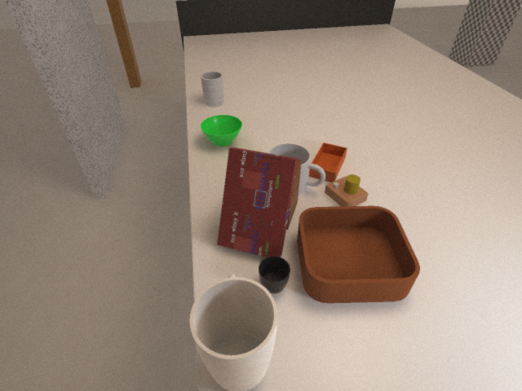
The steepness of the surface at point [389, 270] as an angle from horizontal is 0 deg.
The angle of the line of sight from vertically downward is 49 deg.
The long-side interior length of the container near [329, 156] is 10.1 centimeters.
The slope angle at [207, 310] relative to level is 88 deg.
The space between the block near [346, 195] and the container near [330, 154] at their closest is 1.3 centimeters.
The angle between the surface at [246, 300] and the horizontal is 87 deg.
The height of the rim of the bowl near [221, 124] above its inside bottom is 4.7 centimeters.
